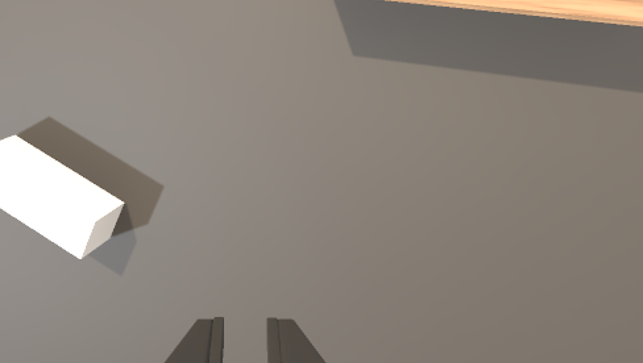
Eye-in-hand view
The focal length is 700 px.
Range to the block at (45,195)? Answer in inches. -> 10
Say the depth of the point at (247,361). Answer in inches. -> 12
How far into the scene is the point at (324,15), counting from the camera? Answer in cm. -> 24
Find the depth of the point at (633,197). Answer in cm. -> 23
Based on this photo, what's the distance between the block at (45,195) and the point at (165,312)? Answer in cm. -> 7
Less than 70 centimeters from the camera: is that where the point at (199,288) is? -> Yes
